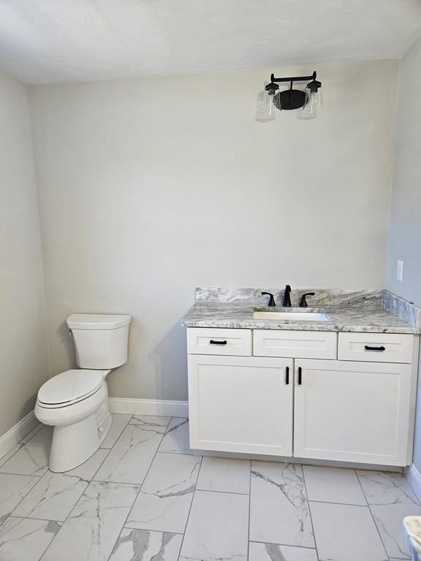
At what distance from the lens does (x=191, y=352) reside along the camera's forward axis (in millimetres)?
2062

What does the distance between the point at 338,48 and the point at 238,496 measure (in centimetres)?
251

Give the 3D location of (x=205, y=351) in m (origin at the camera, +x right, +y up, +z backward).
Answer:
(-0.03, -0.41, -2.05)

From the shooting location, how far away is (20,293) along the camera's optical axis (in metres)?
2.43

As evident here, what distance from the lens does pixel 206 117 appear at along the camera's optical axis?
236 centimetres

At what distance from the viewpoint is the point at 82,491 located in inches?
76.2

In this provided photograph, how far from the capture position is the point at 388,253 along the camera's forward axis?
2287mm

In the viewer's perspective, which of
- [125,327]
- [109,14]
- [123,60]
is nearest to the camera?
[109,14]

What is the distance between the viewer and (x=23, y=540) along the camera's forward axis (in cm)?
163

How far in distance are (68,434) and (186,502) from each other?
2.60 feet

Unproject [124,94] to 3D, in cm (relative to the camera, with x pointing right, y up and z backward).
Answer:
(-58, 126, -241)

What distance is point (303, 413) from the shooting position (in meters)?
1.99

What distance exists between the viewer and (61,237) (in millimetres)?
2605

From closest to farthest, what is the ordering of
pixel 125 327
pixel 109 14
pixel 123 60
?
1. pixel 109 14
2. pixel 123 60
3. pixel 125 327

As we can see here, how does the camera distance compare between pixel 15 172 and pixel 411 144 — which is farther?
pixel 15 172

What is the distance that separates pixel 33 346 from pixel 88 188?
3.95ft

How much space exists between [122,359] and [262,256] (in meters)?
1.24

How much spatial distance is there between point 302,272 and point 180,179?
104cm

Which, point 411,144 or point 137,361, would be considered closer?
point 411,144

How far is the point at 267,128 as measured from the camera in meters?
2.31

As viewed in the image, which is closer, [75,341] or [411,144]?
[411,144]

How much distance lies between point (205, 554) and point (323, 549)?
0.52 metres

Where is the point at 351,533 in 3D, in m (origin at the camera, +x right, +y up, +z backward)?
(0.65, -1.16, -1.64)
